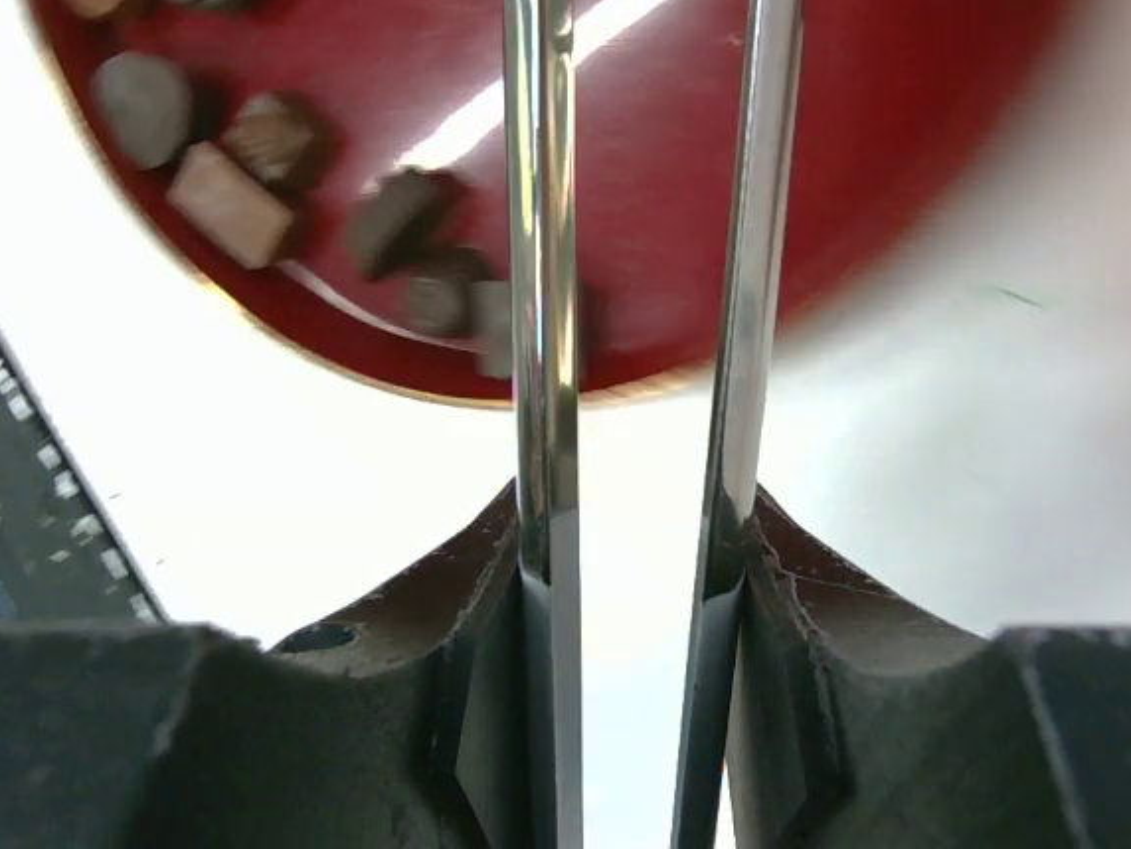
The length of the chocolate at x=218, y=196 is about 41 millimetres.
